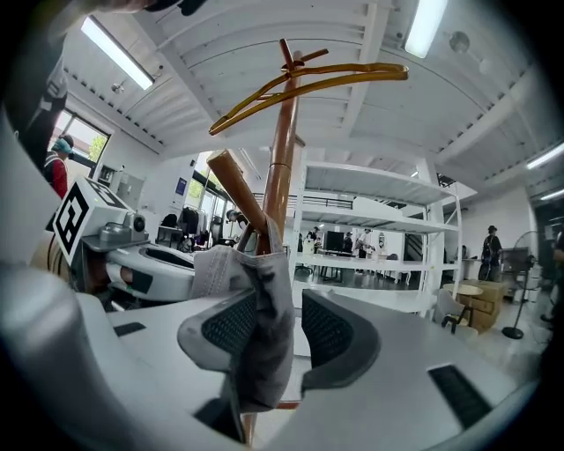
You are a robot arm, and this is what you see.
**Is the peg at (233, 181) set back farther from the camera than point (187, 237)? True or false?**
false

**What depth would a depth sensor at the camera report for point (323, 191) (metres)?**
The scene depth at point (323, 191) is 1.70 metres.

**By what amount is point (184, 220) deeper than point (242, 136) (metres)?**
The depth of point (184, 220) exceeds that of point (242, 136) by 1.27 metres.

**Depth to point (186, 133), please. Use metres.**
The z-distance from the camera to point (186, 133) is 2.00 metres.

